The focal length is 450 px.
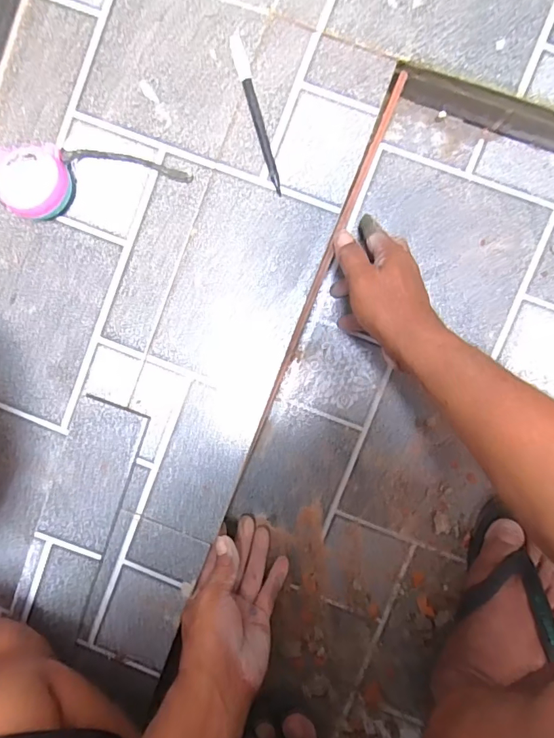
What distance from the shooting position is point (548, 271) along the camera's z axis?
1.595 feet

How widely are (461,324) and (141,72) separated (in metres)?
0.420

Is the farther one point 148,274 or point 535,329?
point 535,329

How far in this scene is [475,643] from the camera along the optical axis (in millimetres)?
458

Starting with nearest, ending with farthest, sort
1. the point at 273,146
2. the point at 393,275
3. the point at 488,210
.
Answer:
the point at 393,275 → the point at 273,146 → the point at 488,210

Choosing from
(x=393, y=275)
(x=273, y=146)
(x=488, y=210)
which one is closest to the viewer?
(x=393, y=275)

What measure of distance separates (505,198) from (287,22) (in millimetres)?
284

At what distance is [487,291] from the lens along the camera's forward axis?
1.620ft

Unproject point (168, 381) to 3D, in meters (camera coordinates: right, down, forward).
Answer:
(-0.109, 0.012, 0.452)

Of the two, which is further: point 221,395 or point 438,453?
point 438,453

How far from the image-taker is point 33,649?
398 mm

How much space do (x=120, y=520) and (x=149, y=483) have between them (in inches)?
1.84

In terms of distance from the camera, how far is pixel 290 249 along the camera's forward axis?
440 millimetres

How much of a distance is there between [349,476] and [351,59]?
43.1 cm

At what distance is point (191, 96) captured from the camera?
44.2 cm

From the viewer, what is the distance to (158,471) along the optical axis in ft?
1.499

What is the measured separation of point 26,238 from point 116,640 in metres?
0.421

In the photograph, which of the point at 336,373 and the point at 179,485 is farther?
the point at 336,373

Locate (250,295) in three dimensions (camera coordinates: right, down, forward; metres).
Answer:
(-0.026, -0.072, 0.444)

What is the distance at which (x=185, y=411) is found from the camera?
0.453m

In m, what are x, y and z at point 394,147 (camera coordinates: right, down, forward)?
(0.127, -0.240, 0.490)

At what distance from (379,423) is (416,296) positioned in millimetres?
182

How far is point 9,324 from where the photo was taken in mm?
460
